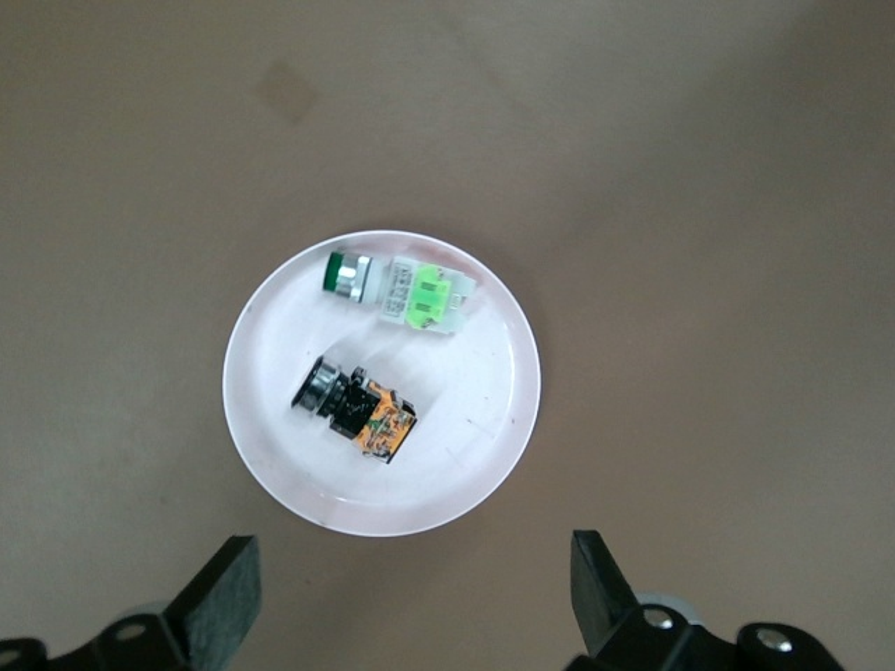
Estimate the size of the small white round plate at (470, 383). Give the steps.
Actual size ≈ 18.5 cm
Edges: (223, 383), (540, 383)
Size in pixels = 540 - 223 = 317 px
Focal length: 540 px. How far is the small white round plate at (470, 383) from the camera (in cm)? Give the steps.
Depth = focal length · actual size / size in pixels = 540 · 18.5 / 317 = 31.5 cm
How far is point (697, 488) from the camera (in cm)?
37.4
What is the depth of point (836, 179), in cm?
35.0
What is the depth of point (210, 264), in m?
0.31
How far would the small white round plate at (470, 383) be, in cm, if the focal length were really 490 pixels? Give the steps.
Depth = focal length · actual size / size in pixels = 490 · 18.5 / 317 = 28.6 cm
